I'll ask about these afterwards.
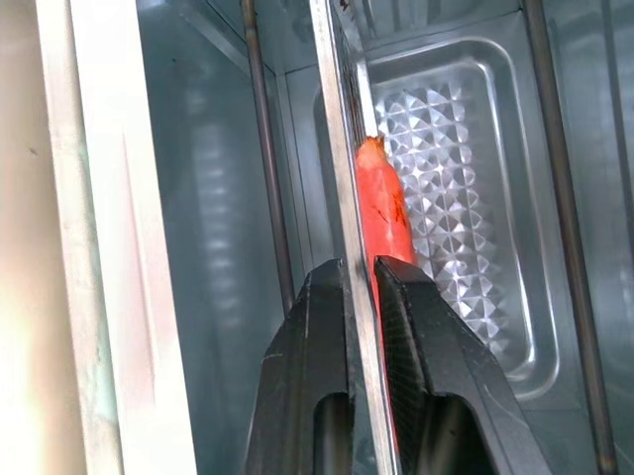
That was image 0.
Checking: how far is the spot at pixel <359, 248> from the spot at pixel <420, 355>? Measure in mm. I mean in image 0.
35
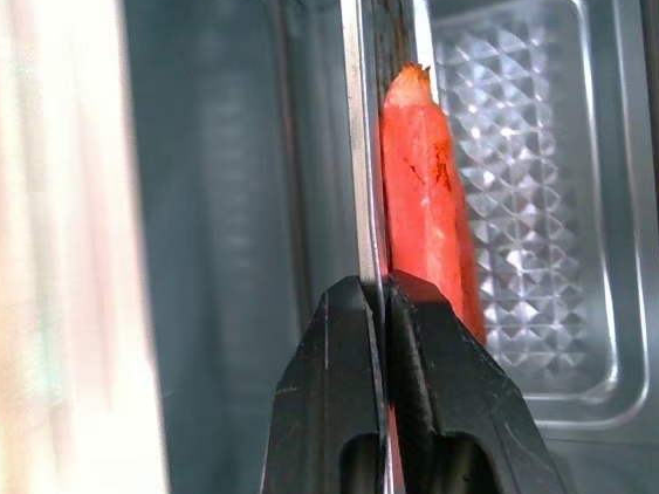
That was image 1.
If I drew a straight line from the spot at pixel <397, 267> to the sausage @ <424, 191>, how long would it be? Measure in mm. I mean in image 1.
17
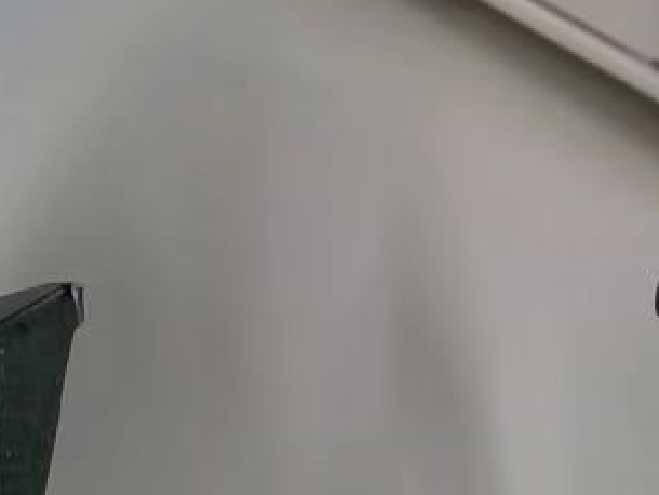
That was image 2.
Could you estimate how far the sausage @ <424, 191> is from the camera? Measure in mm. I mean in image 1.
98
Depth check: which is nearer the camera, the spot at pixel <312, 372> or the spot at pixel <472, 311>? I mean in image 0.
spot at pixel <312, 372>
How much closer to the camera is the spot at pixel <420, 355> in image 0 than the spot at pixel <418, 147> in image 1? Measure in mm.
33
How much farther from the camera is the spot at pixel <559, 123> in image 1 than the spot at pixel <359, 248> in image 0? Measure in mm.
177
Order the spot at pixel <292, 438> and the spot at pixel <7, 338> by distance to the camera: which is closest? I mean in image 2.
spot at pixel <7, 338>
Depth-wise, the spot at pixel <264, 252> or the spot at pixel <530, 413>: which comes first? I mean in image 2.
spot at pixel <530, 413>
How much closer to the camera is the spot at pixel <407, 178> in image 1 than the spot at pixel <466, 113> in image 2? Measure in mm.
165
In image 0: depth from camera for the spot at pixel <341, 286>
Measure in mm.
79
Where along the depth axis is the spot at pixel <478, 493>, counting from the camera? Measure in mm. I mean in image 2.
165
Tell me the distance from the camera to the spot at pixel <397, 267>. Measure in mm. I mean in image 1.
97
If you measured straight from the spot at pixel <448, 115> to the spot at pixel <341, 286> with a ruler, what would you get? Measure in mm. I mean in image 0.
286
